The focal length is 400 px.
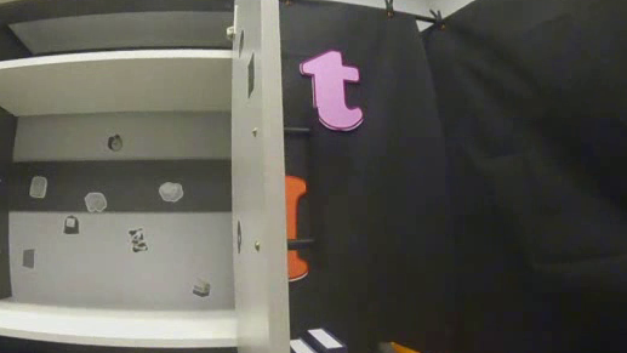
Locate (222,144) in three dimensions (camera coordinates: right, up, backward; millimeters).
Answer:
(-198, 80, -830)

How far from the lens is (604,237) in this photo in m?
0.76

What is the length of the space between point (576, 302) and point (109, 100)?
1227mm

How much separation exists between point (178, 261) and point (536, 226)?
3.008 feet

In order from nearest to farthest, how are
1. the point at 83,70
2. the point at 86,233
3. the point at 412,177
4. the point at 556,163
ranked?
the point at 83,70 → the point at 86,233 → the point at 556,163 → the point at 412,177

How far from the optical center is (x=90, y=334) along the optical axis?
1.492 ft

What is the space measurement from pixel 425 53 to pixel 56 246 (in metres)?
1.34

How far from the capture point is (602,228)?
30.24 inches

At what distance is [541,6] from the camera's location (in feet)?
3.14

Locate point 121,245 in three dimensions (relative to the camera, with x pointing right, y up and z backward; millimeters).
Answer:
(-403, -164, -735)

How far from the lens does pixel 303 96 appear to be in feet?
3.76

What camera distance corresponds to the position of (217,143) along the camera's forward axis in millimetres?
828

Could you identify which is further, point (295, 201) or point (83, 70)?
point (295, 201)

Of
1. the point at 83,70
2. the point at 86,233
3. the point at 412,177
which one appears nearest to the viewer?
the point at 83,70

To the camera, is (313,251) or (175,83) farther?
(313,251)

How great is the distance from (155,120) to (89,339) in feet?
1.77

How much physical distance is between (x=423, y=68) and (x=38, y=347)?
1.48m

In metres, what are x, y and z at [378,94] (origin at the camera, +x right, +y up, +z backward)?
(0.215, 0.303, -1.219)

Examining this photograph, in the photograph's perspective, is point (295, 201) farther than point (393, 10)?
No

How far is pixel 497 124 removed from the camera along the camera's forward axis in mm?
1083

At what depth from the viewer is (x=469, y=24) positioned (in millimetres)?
1215

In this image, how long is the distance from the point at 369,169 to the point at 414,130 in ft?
0.75

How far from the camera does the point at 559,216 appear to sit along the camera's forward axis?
87.8 cm
